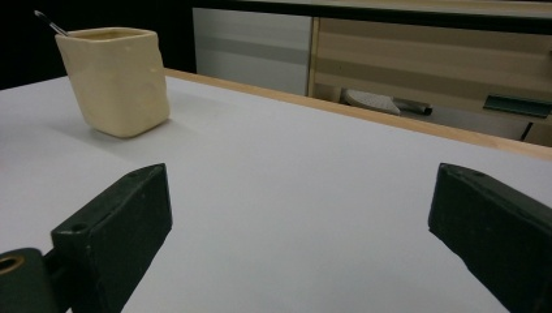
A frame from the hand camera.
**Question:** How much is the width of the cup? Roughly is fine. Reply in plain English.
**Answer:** Maybe 0.10 m.

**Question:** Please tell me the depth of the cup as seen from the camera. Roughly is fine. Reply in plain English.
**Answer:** 0.29 m, roughly.

